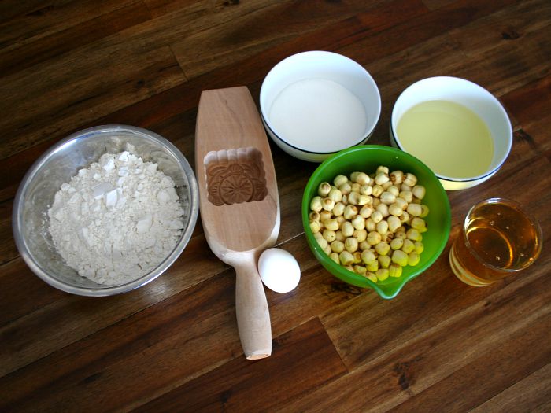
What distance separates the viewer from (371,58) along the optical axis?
3.32 feet

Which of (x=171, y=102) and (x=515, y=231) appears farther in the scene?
(x=171, y=102)

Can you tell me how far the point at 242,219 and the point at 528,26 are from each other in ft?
2.53

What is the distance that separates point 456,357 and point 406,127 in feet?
1.31

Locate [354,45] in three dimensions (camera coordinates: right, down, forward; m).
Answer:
(0.16, -0.34, 1.03)

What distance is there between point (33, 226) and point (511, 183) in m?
0.83

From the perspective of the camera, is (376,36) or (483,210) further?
(376,36)

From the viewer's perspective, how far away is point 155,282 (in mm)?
827

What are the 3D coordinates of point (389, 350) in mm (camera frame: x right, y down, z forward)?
(182, 231, 793)

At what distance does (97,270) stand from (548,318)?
2.42 ft

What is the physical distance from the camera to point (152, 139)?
0.83 metres

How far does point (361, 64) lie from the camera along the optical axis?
101 centimetres

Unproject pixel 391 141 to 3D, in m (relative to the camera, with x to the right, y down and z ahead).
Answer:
(0.20, -0.11, 0.85)

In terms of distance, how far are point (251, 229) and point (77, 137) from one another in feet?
1.08

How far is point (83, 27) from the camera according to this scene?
3.38 feet

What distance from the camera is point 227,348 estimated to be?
0.79 m

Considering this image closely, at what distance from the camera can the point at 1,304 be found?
0.81 metres

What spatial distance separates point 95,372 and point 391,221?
0.52 m

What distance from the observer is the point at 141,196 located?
0.81 metres

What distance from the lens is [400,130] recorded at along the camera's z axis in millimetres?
876

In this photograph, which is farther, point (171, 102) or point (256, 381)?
point (171, 102)
